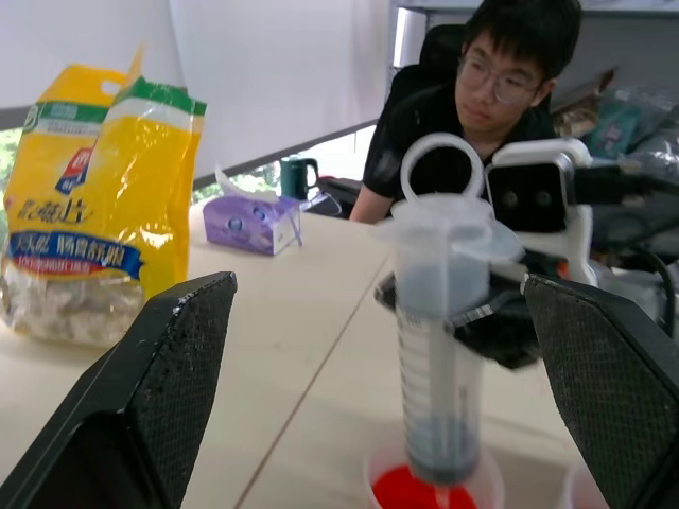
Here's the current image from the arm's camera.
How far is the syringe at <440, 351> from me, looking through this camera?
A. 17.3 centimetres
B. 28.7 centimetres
A
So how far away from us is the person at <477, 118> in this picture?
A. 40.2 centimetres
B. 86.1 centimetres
B
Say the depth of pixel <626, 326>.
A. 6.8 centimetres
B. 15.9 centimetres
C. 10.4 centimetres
A
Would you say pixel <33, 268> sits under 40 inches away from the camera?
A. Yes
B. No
A
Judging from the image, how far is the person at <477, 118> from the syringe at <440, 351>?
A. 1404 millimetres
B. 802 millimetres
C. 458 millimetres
B
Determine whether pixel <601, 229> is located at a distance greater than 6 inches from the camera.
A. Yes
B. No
A
